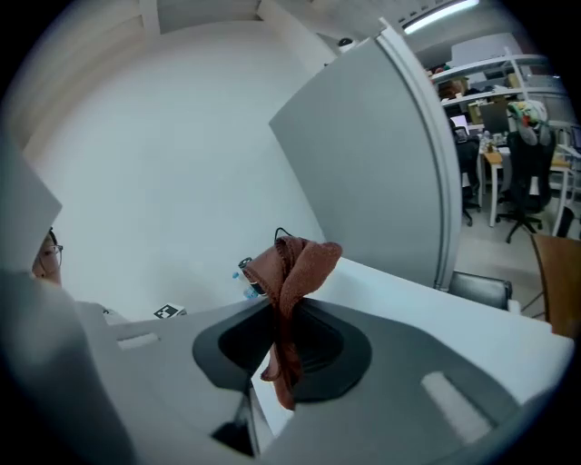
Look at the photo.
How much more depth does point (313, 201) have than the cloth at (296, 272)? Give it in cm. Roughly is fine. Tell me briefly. 52 cm, approximately.
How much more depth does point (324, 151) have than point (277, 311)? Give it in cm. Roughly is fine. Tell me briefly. 35 cm, approximately.
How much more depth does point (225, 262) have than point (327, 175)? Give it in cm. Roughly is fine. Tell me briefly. 12 cm, approximately.
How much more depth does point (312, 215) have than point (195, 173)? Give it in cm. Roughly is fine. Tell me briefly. 27 cm, approximately.
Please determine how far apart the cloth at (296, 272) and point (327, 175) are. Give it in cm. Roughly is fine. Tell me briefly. Roughly 48 cm in a straight line.
